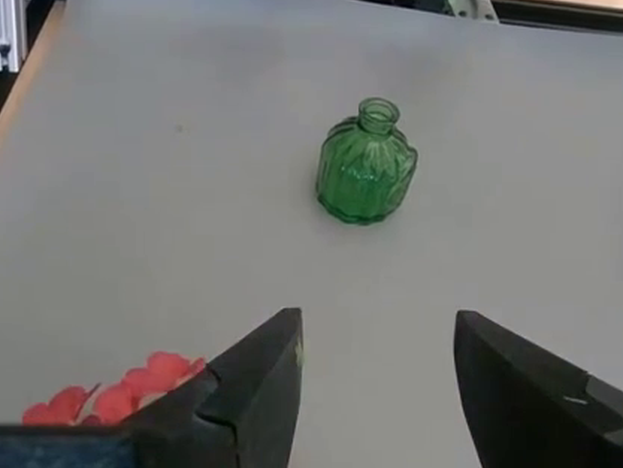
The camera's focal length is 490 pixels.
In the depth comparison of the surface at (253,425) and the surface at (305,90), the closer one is the surface at (253,425).
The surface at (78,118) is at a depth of 377 mm.
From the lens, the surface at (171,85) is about 408 mm away.
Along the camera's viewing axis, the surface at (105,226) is 325 mm out.
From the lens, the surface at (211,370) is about 74 mm away.
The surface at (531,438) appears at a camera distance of 70 mm.
